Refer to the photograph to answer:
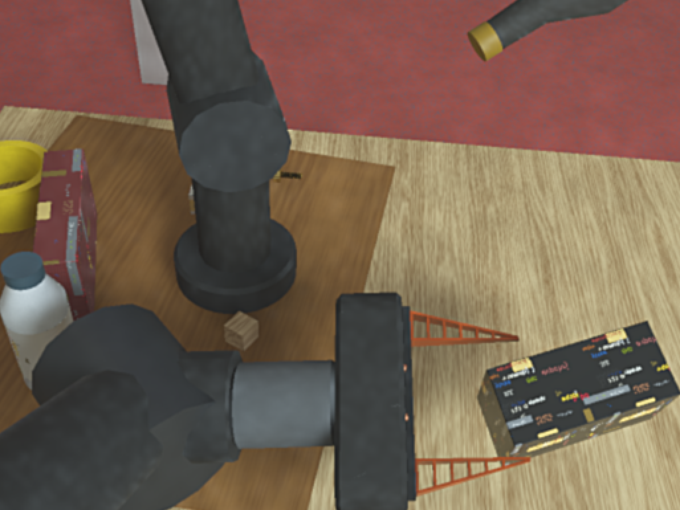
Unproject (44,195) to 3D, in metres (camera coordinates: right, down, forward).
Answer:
(-0.274, -0.056, 0.773)

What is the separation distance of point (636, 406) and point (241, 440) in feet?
0.87

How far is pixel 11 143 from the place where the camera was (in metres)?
0.89

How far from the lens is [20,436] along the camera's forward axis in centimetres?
44.2

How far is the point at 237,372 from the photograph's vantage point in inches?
22.13

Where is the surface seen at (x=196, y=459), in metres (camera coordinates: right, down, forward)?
(-0.096, 0.138, 0.559)

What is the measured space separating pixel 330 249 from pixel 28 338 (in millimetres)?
316

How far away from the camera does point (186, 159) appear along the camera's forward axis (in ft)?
2.16

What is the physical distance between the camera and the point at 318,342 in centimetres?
76.8

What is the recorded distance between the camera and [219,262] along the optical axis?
77.5 centimetres

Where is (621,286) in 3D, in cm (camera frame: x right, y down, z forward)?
(29.9, 3.4, 83.9)

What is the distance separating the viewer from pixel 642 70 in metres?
2.67

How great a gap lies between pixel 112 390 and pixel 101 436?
0.05 m

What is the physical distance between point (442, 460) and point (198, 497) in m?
0.21

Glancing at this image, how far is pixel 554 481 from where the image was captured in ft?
2.19

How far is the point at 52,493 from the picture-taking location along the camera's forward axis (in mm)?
415
